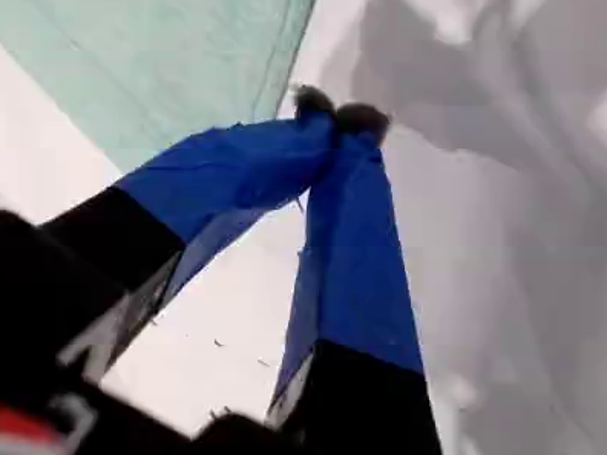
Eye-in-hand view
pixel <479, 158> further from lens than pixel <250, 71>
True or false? False
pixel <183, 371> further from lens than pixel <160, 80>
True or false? True
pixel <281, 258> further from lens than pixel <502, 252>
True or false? True
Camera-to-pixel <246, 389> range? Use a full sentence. Along the camera's viewing axis, pixel <246, 389> is 257mm out.
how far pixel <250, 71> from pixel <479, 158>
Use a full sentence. The actual distance between pixel <250, 71> and pixel <479, 158> is close to 75mm.
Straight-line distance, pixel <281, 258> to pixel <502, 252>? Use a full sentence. Between pixel <281, 258> and pixel <502, 252>, the distance is 76mm.
